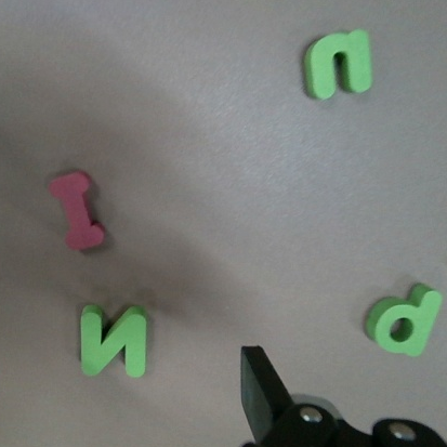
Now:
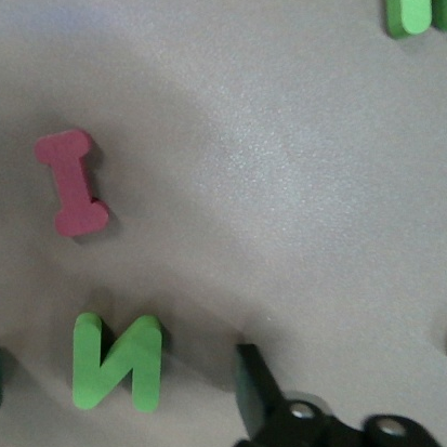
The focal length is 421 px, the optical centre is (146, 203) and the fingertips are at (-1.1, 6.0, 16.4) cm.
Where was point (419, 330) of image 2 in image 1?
[342, 314]
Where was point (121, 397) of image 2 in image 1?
[117, 367]
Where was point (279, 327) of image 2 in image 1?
[236, 313]
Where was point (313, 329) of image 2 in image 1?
[262, 314]
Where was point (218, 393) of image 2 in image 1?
[191, 363]
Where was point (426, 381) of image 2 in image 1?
[349, 352]
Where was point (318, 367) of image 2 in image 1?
[267, 343]
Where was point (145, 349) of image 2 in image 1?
[134, 331]
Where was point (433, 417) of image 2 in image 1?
[354, 379]
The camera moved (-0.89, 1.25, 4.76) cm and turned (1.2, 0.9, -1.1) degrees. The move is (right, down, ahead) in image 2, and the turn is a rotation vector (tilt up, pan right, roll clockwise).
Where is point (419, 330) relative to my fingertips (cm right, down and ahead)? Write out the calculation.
In image 1: (342, 314)
Lens distortion: small
Corrected for the turn = (342, 314) rotated by (-1.2, -0.9, 1.1) degrees = (333, 326)
Parallax in x = 333 - 419 = -86 px
Pixels from centre = 333 - 146 = 187 px
Depth = (focal length * move right - pixels from centre * move ahead) / parallax = (421 * (-0.89) - 187 * 4.76) / (-86) = (-374.69 - 890.12) / (-86) = -1264.81 / (-86) = 14.7 cm
Right of the camera ≈ 9.7 cm
Down from the camera ≈ 4.5 cm
Offset = (right, down, depth) - fingertips = (9.7, 4.5, 14.7) - (-1.1, 6.0, 16.4) = (10.8, -1.5, -1.7) cm
Would closing now pinch that exact spot? no
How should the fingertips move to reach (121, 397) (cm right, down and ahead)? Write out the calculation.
In image 1: (117, 367)
Lens distortion: small, but the shift is too small to rely on once the turn is undone
Depth ≈ 14.8 cm
Right of the camera = (x - centre x) * depth / focal length = (121 - 146) * 14.8 / 421 = -0.9 cm
Down from the camera = (y - centre y) * depth / focal length = (397 - 203) * 14.8 / 421 = 6.8 cm
Offset = (right, down, depth) - fingertips = (-0.9, 6.8, 14.8) - (-1.1, 6.0, 16.4) = (0.2, 0.8, -1.6) cm
Would closing now pinch that exact spot? yes
